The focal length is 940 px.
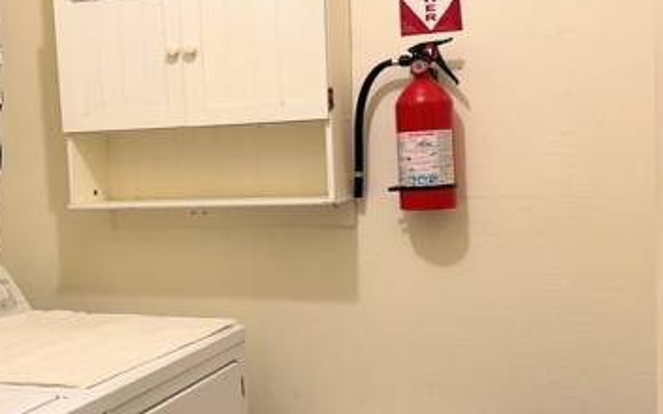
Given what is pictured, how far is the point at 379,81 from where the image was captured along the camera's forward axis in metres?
2.45

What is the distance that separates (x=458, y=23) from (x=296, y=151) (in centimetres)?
51

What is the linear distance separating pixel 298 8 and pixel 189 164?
592 mm

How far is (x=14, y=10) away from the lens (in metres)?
2.71

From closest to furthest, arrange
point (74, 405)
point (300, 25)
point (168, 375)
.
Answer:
point (74, 405)
point (168, 375)
point (300, 25)

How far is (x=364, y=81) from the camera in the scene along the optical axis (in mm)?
2436

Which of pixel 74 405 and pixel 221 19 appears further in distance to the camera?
pixel 221 19

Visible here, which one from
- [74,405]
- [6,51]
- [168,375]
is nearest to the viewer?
[74,405]

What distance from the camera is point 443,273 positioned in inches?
96.6

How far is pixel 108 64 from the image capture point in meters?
2.38

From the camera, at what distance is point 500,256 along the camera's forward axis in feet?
7.94

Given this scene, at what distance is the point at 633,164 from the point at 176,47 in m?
1.12

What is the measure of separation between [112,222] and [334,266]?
0.67 m

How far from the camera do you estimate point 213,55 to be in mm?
2320

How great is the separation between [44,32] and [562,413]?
1.76 m

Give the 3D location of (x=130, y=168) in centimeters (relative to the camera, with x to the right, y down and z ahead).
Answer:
(-58, -11, 265)

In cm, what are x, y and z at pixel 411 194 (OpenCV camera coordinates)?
(18, -3, 231)

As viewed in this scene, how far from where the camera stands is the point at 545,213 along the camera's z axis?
2387mm

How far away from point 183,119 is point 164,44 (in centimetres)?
19

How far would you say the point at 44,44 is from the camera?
269 cm

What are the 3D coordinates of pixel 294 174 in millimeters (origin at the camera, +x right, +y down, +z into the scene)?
(-102, -88, 2532)

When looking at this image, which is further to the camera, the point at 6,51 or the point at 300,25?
the point at 6,51

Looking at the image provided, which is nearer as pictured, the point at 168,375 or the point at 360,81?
the point at 168,375
